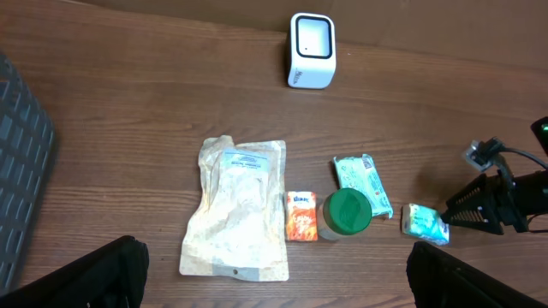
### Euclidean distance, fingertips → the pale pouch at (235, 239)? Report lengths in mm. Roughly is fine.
327

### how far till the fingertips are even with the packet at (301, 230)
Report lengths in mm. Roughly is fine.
262

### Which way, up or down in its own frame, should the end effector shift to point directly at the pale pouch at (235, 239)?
down

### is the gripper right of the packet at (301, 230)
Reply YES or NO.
NO.

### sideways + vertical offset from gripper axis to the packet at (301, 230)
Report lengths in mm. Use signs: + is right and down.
41, 220

